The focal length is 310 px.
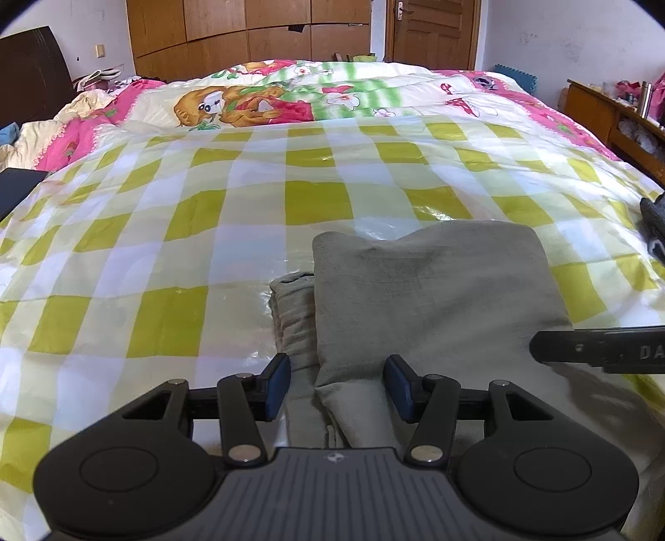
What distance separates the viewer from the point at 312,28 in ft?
4.920

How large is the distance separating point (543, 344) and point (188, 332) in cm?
21.3

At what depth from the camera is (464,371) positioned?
148mm

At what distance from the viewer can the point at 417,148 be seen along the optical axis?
35.5 centimetres

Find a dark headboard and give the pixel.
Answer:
(29, 75)

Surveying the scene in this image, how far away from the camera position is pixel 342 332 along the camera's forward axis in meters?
0.148

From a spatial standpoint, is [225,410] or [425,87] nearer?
[225,410]

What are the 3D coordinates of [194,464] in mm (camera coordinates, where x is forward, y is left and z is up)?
(52, 29, -37)

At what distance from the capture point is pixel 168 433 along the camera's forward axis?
0.198 ft

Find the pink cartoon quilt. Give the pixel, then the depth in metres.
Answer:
(258, 104), 0.512 metres

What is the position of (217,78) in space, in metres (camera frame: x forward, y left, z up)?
(0.745, 0.362, 0.645)

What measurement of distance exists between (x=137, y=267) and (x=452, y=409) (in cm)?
23.9

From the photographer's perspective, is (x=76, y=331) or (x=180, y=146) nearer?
(x=76, y=331)

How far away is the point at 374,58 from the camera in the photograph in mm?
1619

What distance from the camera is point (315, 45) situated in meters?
1.598

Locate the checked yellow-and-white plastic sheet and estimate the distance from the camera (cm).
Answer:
[258, 232], 23.3 cm

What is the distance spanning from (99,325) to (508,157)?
518mm

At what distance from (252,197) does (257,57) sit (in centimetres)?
202.7

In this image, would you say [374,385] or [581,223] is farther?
[581,223]

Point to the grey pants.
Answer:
(432, 291)

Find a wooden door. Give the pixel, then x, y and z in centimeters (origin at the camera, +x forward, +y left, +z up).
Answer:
(432,29), at (189.5, -85.4, 225.4)

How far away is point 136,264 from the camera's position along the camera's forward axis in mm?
214
